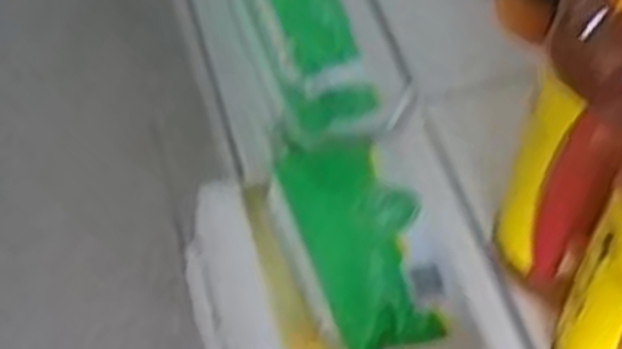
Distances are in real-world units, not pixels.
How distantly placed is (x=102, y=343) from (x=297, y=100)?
35.9 centimetres

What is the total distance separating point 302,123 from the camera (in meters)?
0.981

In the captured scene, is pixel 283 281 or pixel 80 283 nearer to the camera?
pixel 283 281

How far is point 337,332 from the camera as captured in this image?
828 mm

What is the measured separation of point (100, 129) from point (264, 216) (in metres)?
0.451

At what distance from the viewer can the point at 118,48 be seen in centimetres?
145.4

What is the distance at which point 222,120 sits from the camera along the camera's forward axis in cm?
119.8

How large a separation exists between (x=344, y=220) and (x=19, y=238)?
19.69 inches

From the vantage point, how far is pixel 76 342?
1.154 meters

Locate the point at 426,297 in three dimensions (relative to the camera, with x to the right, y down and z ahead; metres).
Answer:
(0.087, 0.092, 0.840)

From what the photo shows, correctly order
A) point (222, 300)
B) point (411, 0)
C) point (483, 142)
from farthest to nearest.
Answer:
1. point (222, 300)
2. point (411, 0)
3. point (483, 142)

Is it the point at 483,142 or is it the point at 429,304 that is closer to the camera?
the point at 483,142

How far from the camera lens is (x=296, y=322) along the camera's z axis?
2.867 feet

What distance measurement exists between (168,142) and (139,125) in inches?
2.05

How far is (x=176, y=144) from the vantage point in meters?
1.334

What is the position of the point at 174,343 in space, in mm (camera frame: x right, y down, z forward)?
(-135, 168, 1132)

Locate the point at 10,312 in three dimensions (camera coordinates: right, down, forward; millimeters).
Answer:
(-312, 143, 1188)

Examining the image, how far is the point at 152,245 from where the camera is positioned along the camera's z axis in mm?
1241

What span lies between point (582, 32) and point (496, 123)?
6.34 inches

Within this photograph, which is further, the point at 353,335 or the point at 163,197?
the point at 163,197

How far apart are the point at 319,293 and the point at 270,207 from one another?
0.346 feet

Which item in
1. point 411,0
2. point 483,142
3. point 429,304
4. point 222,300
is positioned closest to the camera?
point 483,142

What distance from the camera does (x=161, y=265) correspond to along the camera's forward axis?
1.234 m
